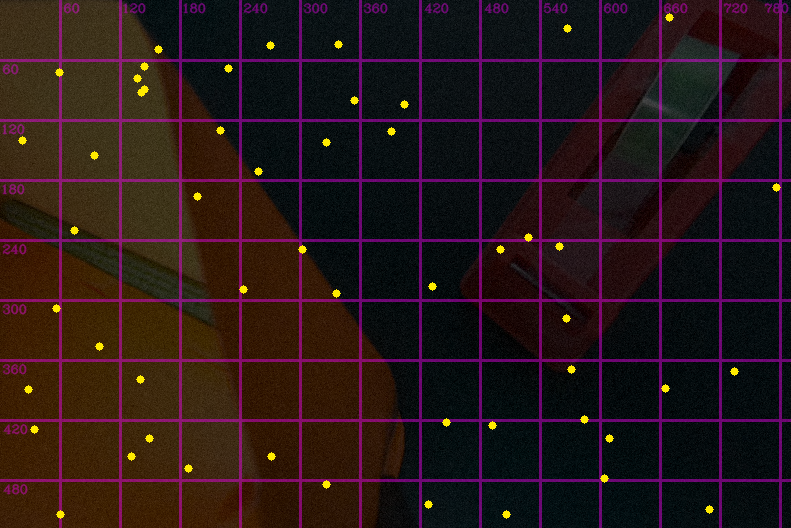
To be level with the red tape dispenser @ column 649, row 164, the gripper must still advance 0.10 meters.
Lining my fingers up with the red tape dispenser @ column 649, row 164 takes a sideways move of 0.12 meters right.
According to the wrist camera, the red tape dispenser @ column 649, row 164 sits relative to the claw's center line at 0.04 meters up.
